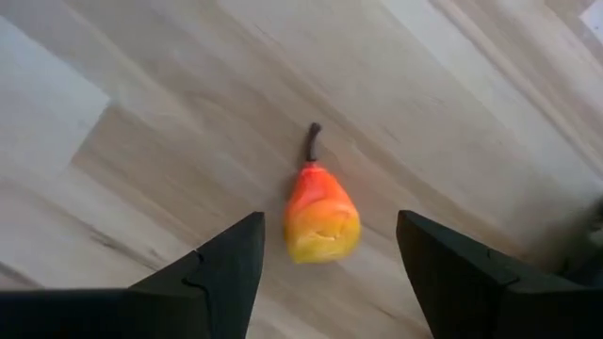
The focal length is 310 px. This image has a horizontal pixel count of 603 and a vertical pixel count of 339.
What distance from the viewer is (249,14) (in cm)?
11.1

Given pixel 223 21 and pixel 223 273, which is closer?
pixel 223 273

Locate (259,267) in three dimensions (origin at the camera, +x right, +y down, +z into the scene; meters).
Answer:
(-0.015, 0.031, 0.097)

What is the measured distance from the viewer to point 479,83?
0.124 meters

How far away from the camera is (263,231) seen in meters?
0.100

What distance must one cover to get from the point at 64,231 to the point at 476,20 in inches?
7.51

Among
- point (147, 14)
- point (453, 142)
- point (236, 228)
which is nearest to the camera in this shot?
point (236, 228)

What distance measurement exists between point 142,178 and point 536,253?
186 mm

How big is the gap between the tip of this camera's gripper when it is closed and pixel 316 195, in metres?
0.012

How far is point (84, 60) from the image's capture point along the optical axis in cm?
11.2

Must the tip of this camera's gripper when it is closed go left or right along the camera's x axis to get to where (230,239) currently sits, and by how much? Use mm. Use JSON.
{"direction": "left", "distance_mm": 31}

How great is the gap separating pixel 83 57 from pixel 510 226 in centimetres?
19.5

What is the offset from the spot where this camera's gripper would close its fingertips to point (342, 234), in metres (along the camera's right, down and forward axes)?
(0.002, 0.005, 0.002)

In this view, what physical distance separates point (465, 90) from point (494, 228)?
0.220ft

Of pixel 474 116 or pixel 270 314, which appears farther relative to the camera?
pixel 270 314

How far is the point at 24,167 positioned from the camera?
12.1 cm

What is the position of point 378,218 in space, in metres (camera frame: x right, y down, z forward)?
(0.032, 0.022, 0.138)

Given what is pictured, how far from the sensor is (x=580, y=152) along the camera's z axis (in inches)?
5.32

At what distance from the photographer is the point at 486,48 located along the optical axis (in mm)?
120

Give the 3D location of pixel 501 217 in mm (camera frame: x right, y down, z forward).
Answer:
(91, 22, 142)

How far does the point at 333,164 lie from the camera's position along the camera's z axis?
0.425 feet

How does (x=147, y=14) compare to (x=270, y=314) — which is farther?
(x=270, y=314)

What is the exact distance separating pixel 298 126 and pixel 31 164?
0.109m

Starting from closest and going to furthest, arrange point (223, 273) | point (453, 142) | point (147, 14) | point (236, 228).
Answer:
point (223, 273)
point (236, 228)
point (147, 14)
point (453, 142)

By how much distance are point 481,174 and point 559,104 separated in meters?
0.043

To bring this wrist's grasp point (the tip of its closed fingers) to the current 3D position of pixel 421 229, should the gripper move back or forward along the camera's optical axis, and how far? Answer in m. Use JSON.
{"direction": "back", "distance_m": 0.022}

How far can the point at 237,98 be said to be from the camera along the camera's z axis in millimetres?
119
